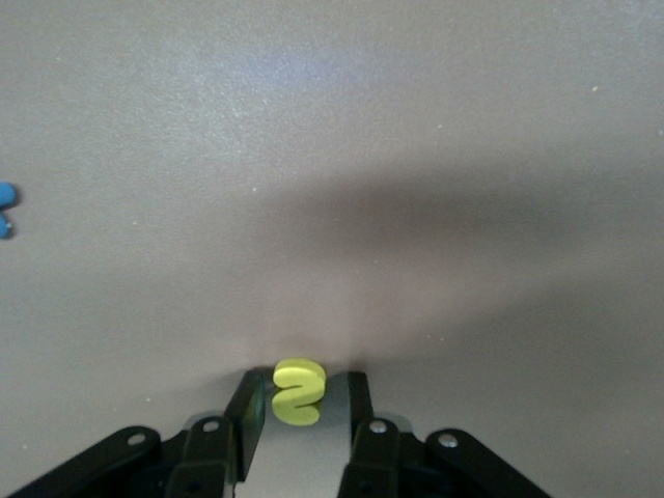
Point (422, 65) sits 5.2 in from the camera.
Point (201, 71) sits 5.4 in from the camera.
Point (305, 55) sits 5.3 in from the camera.
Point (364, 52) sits 5.2 in from the camera.
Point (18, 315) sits 6.4 in from the camera.
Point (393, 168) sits 5.5 in from the camera.
